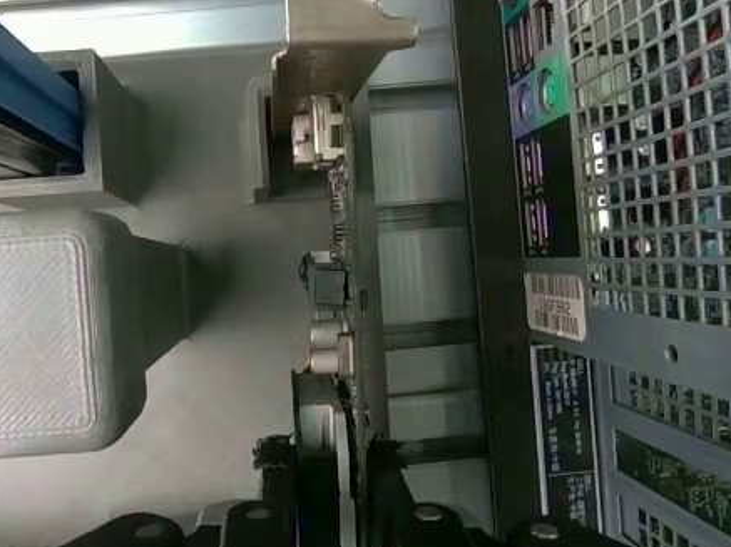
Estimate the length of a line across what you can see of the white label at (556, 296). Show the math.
Real size ≈ 1.7 cm
Endpoints: (556, 275), (556, 335)
Size in the image = 335 - 275 = 60 px
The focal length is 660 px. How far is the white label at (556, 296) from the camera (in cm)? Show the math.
Depth = focal length * real size / size in the image = 660 * 1.7 / 60 = 18.7 cm
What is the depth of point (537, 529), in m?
0.104
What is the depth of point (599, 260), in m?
0.160
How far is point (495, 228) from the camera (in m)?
0.206
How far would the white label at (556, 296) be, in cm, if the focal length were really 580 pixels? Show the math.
Depth = focal length * real size / size in the image = 580 * 1.7 / 60 = 16.4 cm
